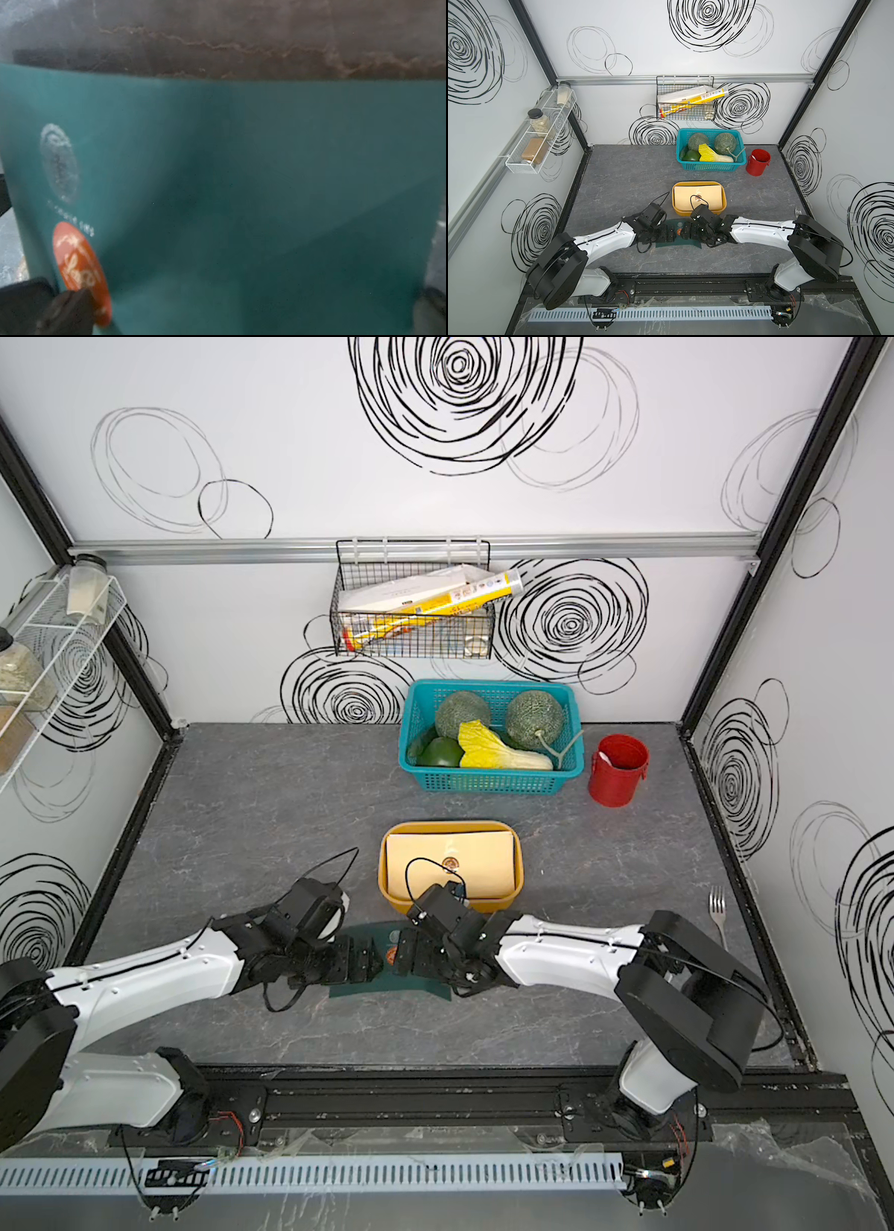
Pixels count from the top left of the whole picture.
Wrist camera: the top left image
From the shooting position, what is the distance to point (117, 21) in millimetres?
124

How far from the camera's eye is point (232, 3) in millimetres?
98

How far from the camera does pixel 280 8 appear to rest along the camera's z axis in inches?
3.59

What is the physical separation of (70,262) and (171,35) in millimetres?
76

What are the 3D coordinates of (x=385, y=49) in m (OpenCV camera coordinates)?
(0.042, -0.028, 0.081)

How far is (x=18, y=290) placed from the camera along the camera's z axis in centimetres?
12.2

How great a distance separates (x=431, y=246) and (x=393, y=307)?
19mm

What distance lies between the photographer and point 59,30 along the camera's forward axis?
14.2cm

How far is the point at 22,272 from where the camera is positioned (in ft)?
0.711

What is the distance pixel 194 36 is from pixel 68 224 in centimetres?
6.9

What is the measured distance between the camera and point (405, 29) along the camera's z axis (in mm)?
77

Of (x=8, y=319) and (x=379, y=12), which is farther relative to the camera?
(x=8, y=319)

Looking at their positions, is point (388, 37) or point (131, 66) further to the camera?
point (131, 66)

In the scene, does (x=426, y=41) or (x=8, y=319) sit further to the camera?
(x=8, y=319)

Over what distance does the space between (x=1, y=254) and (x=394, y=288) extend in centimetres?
22.3

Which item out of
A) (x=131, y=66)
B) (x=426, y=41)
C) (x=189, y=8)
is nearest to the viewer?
(x=426, y=41)

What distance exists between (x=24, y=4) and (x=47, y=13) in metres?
0.015

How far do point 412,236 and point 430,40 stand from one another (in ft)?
0.156

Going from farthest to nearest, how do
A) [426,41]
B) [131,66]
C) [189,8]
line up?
[131,66], [189,8], [426,41]

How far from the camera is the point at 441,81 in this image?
0.246 feet

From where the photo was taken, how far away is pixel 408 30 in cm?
7.7

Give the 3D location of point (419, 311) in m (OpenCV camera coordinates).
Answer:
(0.055, 0.037, 0.096)

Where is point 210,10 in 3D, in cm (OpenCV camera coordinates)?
(-0.4, -4.7, 10.3)
